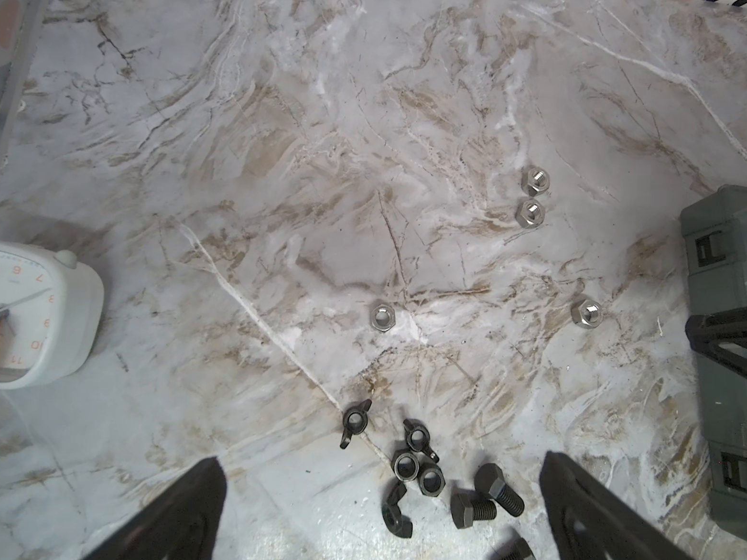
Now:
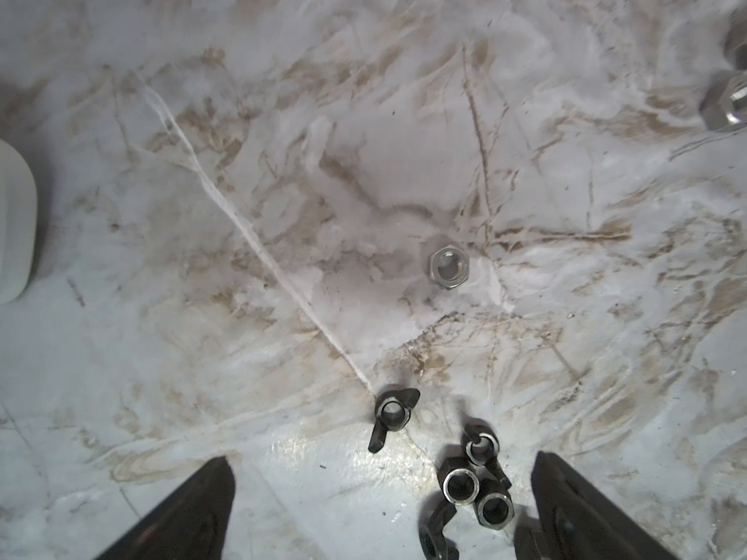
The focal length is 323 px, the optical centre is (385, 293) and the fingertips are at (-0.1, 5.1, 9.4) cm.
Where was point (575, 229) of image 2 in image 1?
[457, 288]
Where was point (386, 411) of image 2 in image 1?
[350, 422]
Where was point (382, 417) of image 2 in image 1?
[348, 425]
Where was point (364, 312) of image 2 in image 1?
[330, 354]
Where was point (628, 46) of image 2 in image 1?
[470, 187]
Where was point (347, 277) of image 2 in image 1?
[317, 332]
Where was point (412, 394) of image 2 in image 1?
[366, 403]
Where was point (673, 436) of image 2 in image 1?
[541, 414]
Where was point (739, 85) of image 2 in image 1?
[529, 205]
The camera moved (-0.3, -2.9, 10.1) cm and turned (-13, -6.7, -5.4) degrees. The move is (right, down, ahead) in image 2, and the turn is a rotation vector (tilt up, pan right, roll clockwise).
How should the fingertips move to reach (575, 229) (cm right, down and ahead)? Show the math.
Match in image 1: (457, 288)
Lens distortion: small
Without the rotation = (457, 288) rotated by (13, 6.7, 5.4) degrees = (504, 221)
Parallax in x = 504 - 575 = -71 px
Pixels from centre = 504 - 385 = 119 px
Depth = (focal length · move right - pixels from centre · move ahead) / parallax = (323 · (-0.3) - 119 · 10.1) / (-71) = (-96.9 - 1201.9) / (-71) = -1298.8 / (-71) = 18.3 cm
Right of the camera ≈ 10.8 cm
Down from the camera ≈ -3.4 cm
Offset = (right, down, depth) - fingertips = (10.8, -3.4, 18.3) - (-0.1, 5.1, 9.4) = (10.9, -8.5, 8.9) cm
Between the fingers? no
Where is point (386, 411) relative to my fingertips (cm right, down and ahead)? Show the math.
Match in image 1: (350, 422)
Lens distortion: small
Without the rotation = (350, 422) rotated by (13, 6.7, 5.4) degrees = (381, 340)
Parallax in y = 340 - 411 = -71 px
Pixels from centre = 340 - 293 = 47 px
Depth = (focal length · move down - pixels from centre · move ahead) / parallax = (323 · (-2.9) - 47 · 10.1) / (-71) = (-936.7 - 474.7) / (-71) = -1411.4 / (-71) = 19.9 cm
Right of the camera ≈ 0.1 cm
Down from the camera ≈ 6.8 cm
Offset = (right, down, depth) - fingertips = (0.1, 6.8, 19.9) - (-0.1, 5.1, 9.4) = (0.2, 1.7, 10.5) cm
Between the fingers? no
